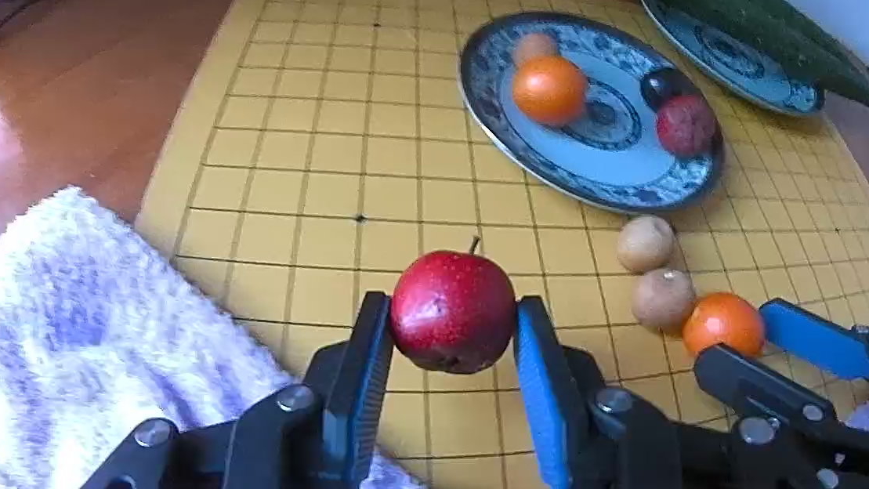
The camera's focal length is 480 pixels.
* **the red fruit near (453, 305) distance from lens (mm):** 105
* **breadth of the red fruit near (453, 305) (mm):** 30
